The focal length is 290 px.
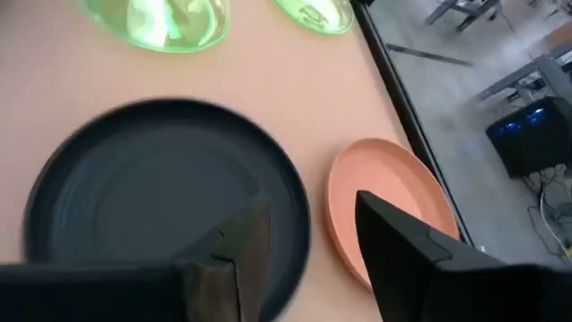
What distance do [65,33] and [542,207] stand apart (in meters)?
2.980

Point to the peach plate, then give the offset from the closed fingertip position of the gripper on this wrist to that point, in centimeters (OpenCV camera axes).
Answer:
(393,179), offset (12.2, 0.3, 24.6)

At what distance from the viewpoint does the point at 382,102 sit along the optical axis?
412 millimetres

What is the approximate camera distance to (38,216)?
0.179 m

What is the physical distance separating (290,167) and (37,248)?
0.187 m

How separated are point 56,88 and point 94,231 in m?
0.118

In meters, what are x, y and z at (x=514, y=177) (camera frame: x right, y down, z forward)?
(1.803, 0.124, 2.263)

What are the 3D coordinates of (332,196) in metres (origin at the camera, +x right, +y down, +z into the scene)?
(0.049, 0.035, 0.299)

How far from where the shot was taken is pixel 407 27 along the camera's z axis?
8.222 ft

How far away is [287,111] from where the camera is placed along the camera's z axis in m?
0.323

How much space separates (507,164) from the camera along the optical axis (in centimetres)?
228.5

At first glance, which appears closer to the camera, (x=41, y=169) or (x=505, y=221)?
(x=41, y=169)

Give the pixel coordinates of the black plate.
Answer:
(153, 191)

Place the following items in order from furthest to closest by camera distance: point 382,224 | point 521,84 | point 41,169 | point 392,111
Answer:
1. point 521,84
2. point 392,111
3. point 41,169
4. point 382,224

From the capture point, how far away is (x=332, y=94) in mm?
369

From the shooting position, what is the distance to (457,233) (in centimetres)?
34.8

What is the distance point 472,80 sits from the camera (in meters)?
2.654

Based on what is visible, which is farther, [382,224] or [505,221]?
[505,221]

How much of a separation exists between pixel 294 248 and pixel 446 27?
3.405m
